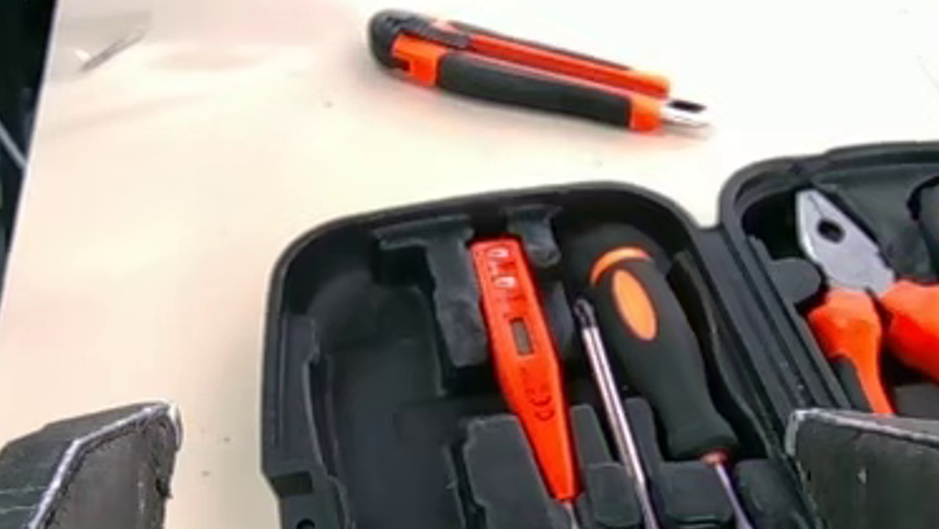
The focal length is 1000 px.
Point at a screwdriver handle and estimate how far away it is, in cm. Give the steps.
Pixel: (648, 331)
Edges: (620, 363), (690, 328)
Span in pixels = √((690 − 620)² + (363 − 328)²) = 78 px
Physical span ≈ 2.4 cm
Depth = focal length × physical span / span in pixels = 1000 × 2.4 / 78 = 30.8 cm
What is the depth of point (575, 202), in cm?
34.2
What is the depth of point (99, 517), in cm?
7.8
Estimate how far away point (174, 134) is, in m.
0.422
